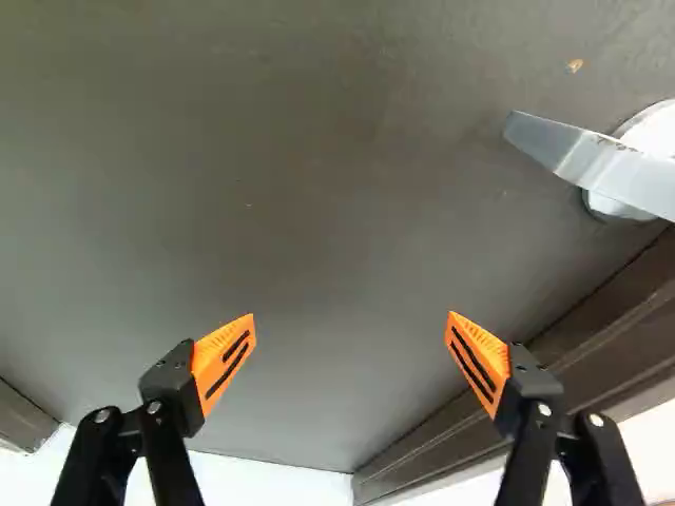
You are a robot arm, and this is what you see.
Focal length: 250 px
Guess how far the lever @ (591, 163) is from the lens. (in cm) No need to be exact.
11 centimeters

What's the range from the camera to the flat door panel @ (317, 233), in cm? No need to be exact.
22 centimeters

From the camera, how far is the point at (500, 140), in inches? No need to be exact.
7 inches

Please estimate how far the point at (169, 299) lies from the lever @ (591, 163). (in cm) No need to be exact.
38 centimeters

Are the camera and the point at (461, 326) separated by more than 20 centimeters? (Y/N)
N

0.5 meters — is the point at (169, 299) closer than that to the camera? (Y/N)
Y

